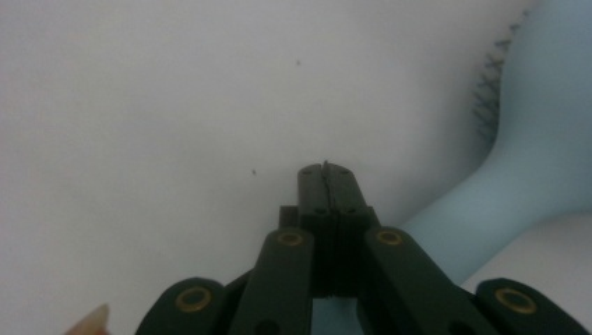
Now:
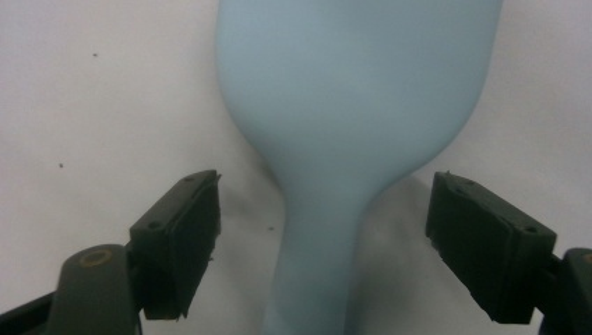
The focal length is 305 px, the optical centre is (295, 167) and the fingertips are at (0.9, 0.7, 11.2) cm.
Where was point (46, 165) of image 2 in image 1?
[239, 173]
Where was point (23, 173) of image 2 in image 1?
[214, 178]
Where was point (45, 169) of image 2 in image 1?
[237, 177]
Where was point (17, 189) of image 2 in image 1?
[207, 194]
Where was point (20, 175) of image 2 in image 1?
[211, 180]
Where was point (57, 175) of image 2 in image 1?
[250, 182]
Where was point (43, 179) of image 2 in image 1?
[235, 185]
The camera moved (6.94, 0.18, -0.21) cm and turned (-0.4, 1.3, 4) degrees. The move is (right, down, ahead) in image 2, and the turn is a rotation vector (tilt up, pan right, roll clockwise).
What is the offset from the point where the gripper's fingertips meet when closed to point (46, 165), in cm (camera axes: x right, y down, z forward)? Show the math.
Same point in image 1: (239, 173)
Lens distortion: small
With the camera's turn undone = (239, 173) rotated by (0.4, -1.3, -4) degrees = (232, 175)
Shift in x = 232 - 46 = 186 px
Pixels from centre = 232 - 295 = -63 px
Depth = (focal length * move right - pixels from centre * move ahead) / shift = (305 * 6.94 - (-63) * (-0.21)) / 186 = (2116.7 - 13.23) / 186 = 2103.47 / 186 = 11.3 cm
Right of the camera = (x - centre x) * depth / focal length = (46 - 295) * 11.3 / 305 = -9.2 cm
Down from the camera = (y - centre y) * depth / focal length = (165 - 167) * 11.3 / 305 = -0.1 cm
From the fingertips = (right, down, depth) - fingertips = (-9.2, -0.1, 11.3) - (0.9, 0.7, 11.2) = (-10.1, -0.8, 0.1) cm
If I closed now, would that point be between the fingertips? no
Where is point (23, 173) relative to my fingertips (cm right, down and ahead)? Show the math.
Same point in image 1: (214, 178)
Lens distortion: small
With the camera's turn undone = (214, 178) rotated by (0.4, -1.3, -4) degrees = (207, 182)
Shift in x = 207 - 23 = 184 px
Pixels from centre = 207 - 295 = -88 px
Depth = (focal length * move right - pixels from centre * move ahead) / shift = (305 * 6.94 - (-88) * (-0.21)) / 184 = (2116.7 - 18.48) / 184 = 2098.22 / 184 = 11.4 cm
Right of the camera ≈ -10.3 cm
Down from the camera ≈ 0.3 cm
From the fingertips = (right, down, depth) - fingertips = (-10.3, 0.3, 11.4) - (0.9, 0.7, 11.2) = (-11.2, -0.4, 0.2) cm
If I closed now, would that point be between the fingertips? no
